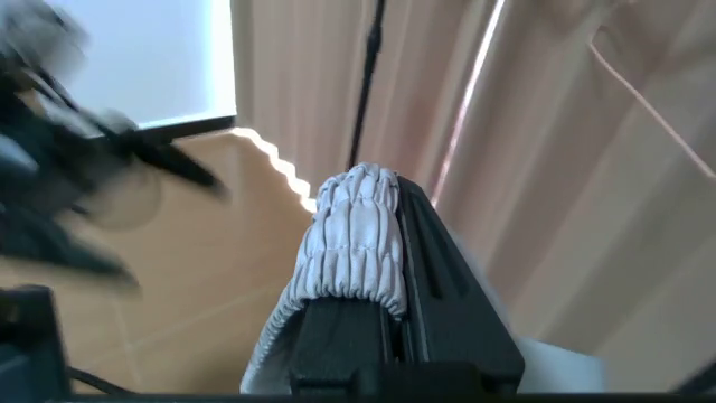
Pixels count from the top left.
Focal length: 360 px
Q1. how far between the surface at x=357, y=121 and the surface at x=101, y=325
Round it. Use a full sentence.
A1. From the surface at x=357, y=121 to the surface at x=101, y=325 it is 37 inches.

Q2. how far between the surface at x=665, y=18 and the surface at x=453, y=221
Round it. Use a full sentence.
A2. From the surface at x=665, y=18 to the surface at x=453, y=221 it is 23 inches.

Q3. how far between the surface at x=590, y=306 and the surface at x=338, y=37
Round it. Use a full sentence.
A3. From the surface at x=590, y=306 to the surface at x=338, y=37 it is 35 inches.

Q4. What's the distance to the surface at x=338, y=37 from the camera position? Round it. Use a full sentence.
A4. The depth of the surface at x=338, y=37 is 39 inches.

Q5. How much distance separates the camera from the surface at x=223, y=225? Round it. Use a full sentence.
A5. The camera sees the surface at x=223, y=225 at a depth of 55 inches.

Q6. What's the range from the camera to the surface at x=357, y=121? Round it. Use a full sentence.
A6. The camera's distance to the surface at x=357, y=121 comes out to 42 inches.

